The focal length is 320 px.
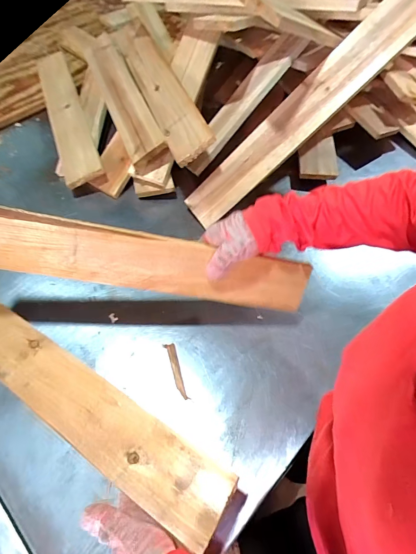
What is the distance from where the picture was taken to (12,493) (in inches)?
16.03

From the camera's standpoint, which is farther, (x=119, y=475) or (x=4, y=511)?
(x=4, y=511)

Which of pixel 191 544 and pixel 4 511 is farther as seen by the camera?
pixel 4 511

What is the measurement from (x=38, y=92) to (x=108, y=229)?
693 mm

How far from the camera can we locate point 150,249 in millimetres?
414

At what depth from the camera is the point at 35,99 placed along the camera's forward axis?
2.691 ft

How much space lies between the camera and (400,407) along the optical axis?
175 millimetres

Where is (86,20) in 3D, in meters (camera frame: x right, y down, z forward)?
(-0.424, -0.898, 1.106)

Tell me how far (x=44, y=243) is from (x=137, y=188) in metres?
0.31

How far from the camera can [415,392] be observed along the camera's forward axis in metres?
0.17

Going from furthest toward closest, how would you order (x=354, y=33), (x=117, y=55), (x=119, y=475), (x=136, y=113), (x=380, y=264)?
1. (x=117, y=55)
2. (x=136, y=113)
3. (x=380, y=264)
4. (x=354, y=33)
5. (x=119, y=475)

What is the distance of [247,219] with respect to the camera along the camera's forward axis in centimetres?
40.1

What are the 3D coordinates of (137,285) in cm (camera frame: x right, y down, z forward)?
(-9.7, 1.1, 43.5)

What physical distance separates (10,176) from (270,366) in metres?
0.66

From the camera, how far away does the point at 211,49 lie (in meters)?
0.65

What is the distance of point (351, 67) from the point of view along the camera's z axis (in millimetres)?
502

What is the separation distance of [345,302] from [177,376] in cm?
31.9

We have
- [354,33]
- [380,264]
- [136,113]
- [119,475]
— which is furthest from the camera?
[136,113]

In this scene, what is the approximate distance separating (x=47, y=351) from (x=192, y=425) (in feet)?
0.75

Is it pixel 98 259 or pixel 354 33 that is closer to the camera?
pixel 98 259

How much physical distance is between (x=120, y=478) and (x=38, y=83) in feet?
3.15

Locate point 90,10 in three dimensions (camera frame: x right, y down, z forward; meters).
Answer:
(-0.414, -0.939, 1.111)

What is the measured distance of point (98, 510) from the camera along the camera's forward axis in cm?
30.0
